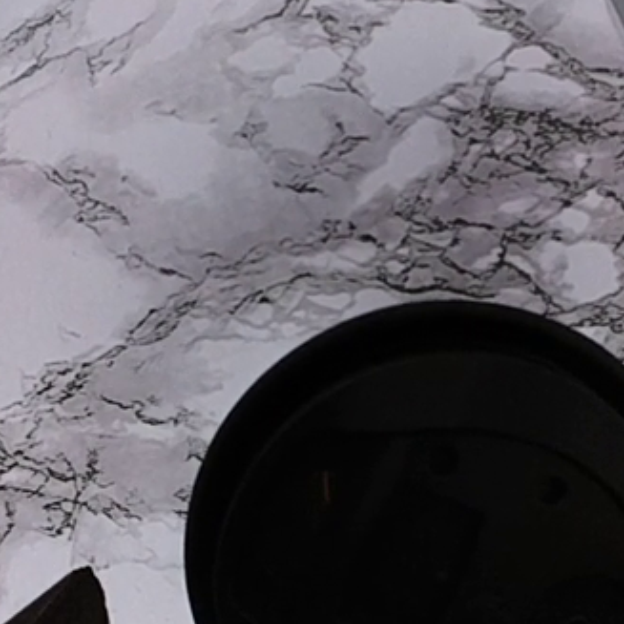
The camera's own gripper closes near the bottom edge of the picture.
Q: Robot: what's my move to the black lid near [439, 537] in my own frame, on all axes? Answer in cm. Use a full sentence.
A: The arm brings its fingertips to the black lid near [439, 537] by translating the gripper 0.7 centimeters to the right, 1.4 centimeters up and 0.4 centimeters forward.
